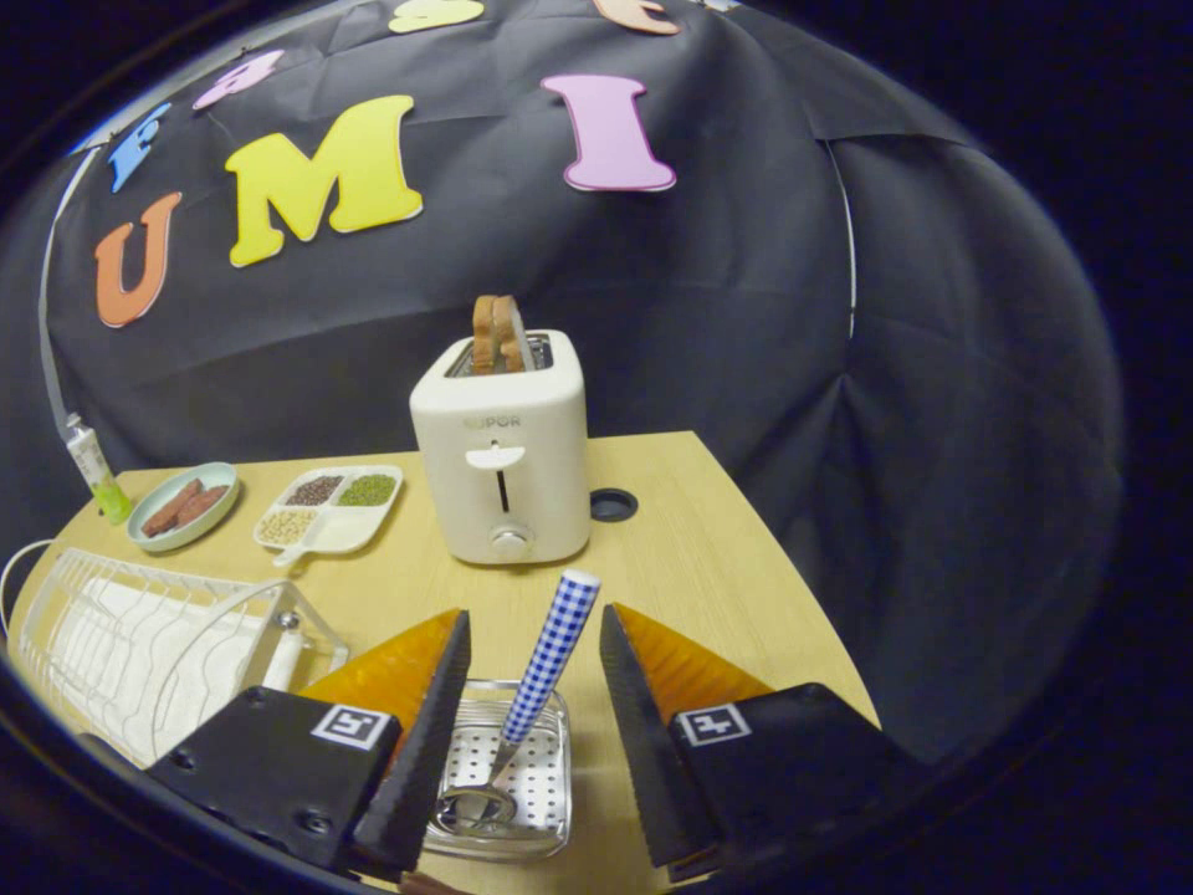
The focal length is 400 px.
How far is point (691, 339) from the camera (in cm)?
54.7
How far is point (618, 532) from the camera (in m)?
0.347
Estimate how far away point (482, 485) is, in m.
0.264
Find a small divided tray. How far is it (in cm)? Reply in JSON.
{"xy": [336, 530], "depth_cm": 36.5}
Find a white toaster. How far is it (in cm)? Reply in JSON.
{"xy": [502, 420], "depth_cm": 24.3}
